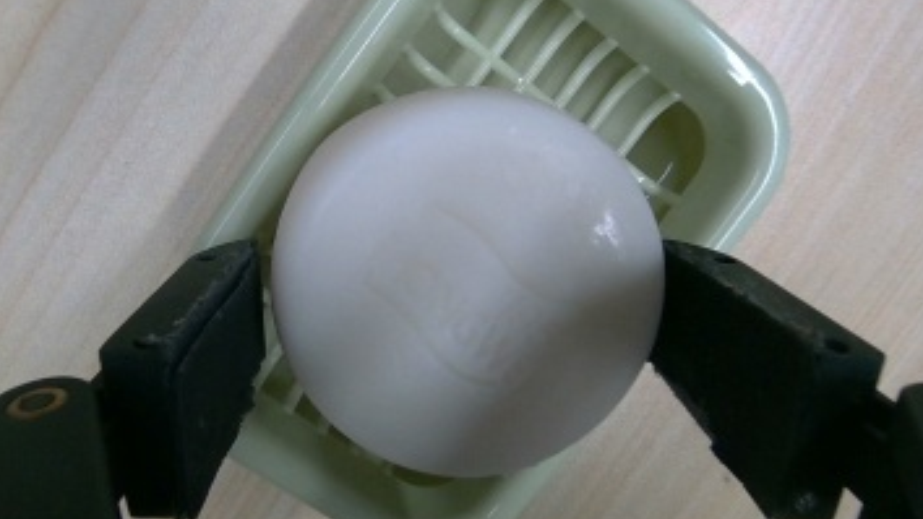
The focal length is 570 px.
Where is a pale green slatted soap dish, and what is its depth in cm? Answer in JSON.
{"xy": [726, 95], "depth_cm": 10.9}
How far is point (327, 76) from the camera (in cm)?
10.0
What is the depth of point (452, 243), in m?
0.074
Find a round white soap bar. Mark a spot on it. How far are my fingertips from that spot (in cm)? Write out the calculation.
Where the fingertips would meet: pixel (455, 277), depth ≈ 11.4 cm
Round white soap bar: pixel (468, 280), depth ≈ 7.5 cm
Forward = object depth − fingertip depth = 7.5 − 11.4 = -3.9 cm
Right of the fingertips ≈ -0.2 cm
Down from the fingertips ≈ -0.2 cm
Total distance = √(forward² + right² + down²) = √((-3.9)² + (-0.2)² + (-0.2)²) = 3.9 cm
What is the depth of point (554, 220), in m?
0.074
